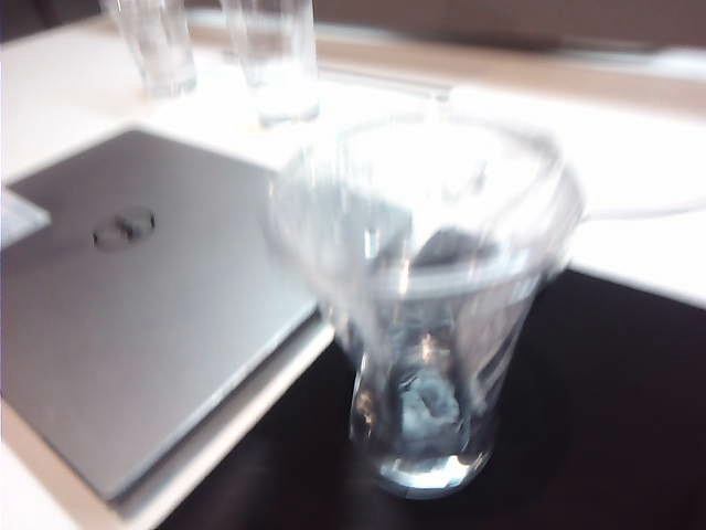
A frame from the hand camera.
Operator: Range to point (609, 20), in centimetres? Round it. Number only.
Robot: 51
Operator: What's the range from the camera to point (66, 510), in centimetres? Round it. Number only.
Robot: 21
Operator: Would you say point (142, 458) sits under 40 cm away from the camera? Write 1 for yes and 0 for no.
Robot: 1
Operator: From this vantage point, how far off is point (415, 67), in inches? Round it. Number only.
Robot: 24
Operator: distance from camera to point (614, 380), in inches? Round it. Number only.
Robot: 9
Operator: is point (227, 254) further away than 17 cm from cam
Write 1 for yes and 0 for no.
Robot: 1
